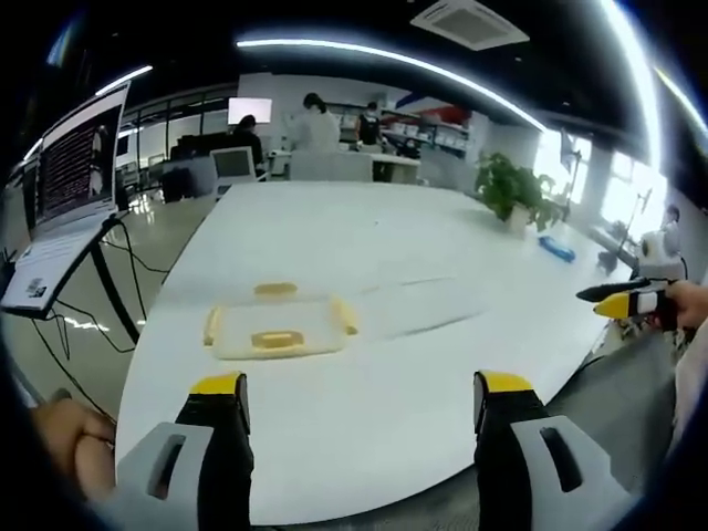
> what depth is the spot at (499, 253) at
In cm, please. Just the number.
58.4
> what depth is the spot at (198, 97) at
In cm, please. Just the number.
304.0
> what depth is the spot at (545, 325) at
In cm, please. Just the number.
33.2
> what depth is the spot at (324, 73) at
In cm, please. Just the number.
357.9
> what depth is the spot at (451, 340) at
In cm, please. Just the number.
30.3
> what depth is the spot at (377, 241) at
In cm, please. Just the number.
55.4
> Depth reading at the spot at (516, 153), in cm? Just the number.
419.0
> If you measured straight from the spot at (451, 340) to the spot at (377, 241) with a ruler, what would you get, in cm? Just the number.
31.1
